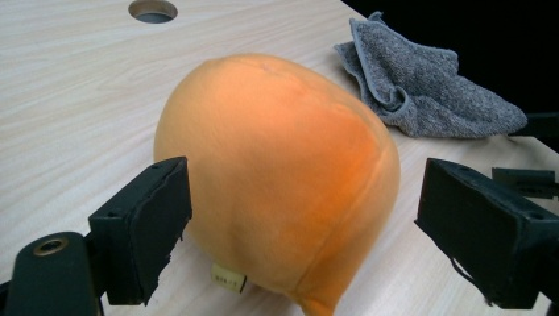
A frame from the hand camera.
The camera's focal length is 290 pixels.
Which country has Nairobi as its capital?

Kenya

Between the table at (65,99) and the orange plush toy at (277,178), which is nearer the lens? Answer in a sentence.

Comparing the orange plush toy at (277,178) and the table at (65,99), the smaller distance from the camera belongs to the orange plush toy.

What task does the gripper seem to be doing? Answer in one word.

Grasping

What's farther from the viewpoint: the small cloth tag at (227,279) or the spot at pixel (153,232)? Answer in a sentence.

As for the small cloth tag at (227,279) and the spot at pixel (153,232), the farther away is the small cloth tag at (227,279).

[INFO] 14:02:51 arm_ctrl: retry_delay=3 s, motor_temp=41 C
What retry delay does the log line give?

The retry delay is 3 s.

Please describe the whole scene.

A rounded, soft-looking orange plush object with a small tag rests on a light wood-grain surface, between two black gripper fingers. Behind it lies a crumpled grey cloth, and there is a round hole in the surface near the top of the view.

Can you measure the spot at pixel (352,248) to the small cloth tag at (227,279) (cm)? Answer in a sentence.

From the spot at pixel (352,248) to the small cloth tag at (227,279) it is 5.9 centimeters.

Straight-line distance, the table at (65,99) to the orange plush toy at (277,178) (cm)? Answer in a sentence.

The 3D distance between the table at (65,99) and the orange plush toy at (277,178) comes to 20.1 centimeters.

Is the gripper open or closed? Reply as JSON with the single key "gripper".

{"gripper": "open"}

